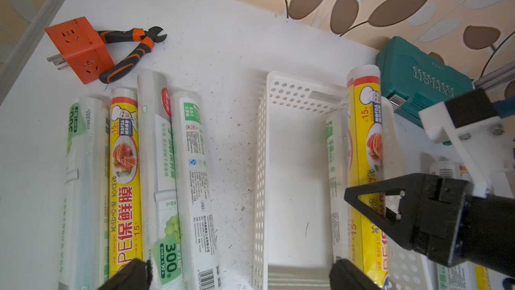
Q: Please say distance from gripper finger tip until the basket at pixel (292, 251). Roughly is fine.
A: ~27 centimetres
